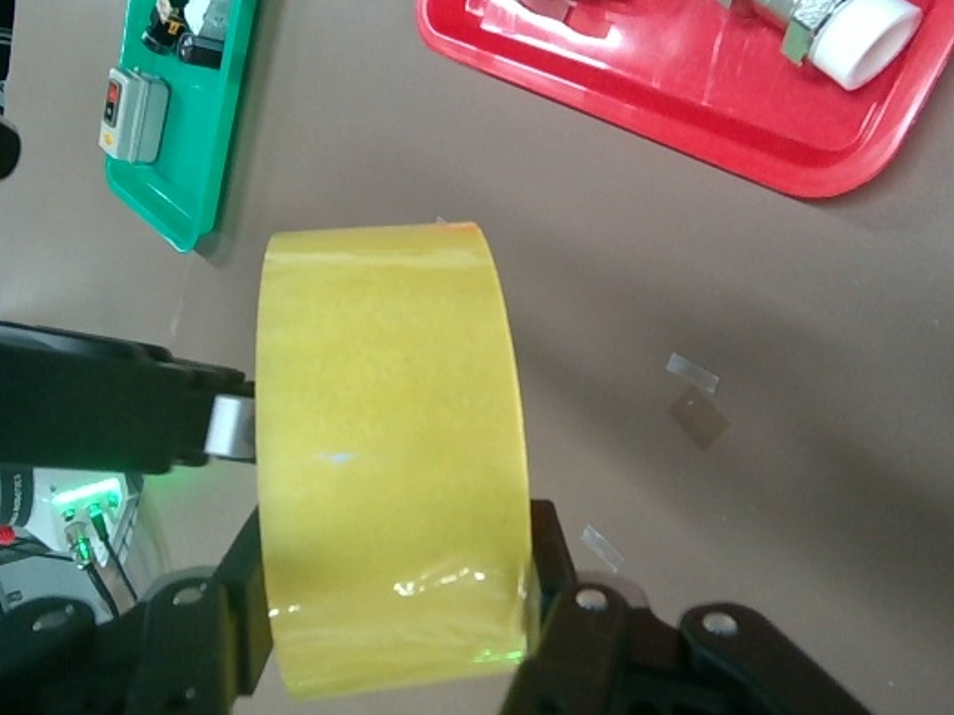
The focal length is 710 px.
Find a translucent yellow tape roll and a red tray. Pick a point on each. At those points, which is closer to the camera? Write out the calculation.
Translucent yellow tape roll: pixel (394, 515), depth ~ 12.1 cm
Red tray: pixel (650, 59), depth ~ 41.1 cm
Compare the depths: 12.1 < 41.1
Answer: translucent yellow tape roll
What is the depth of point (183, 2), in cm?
76.0
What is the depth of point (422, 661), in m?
0.126
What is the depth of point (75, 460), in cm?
20.4
